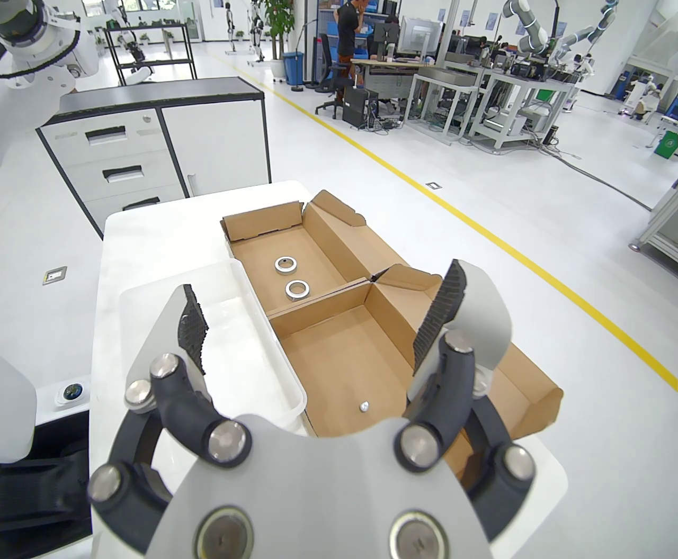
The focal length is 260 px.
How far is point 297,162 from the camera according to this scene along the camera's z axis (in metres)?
2.605

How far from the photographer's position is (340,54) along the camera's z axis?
361.2cm

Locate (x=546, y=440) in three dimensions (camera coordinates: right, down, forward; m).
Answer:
(0.919, 0.707, 0.978)

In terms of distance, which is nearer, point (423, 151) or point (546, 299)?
point (546, 299)

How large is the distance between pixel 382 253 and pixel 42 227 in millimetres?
2470

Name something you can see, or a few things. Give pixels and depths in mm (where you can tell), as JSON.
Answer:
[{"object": "small pin", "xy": [363, 406], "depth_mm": 389}, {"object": "clear tray", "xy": [238, 339]}]

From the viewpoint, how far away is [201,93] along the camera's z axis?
906 millimetres

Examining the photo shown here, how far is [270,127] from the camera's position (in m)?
3.299

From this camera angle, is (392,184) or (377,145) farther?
(377,145)

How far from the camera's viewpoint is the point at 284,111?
149.75 inches

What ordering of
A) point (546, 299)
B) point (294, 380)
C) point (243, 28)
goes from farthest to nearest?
point (243, 28), point (546, 299), point (294, 380)

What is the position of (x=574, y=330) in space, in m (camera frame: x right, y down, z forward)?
(1.387, 0.331, 1.332)

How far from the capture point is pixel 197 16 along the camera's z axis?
485.2cm

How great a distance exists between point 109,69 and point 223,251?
609.5 cm

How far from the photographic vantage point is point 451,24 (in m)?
3.317

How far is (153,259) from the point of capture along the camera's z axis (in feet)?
1.980

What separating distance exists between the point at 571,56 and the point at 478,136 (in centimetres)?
143.6

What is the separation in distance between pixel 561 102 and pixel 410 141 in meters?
2.265
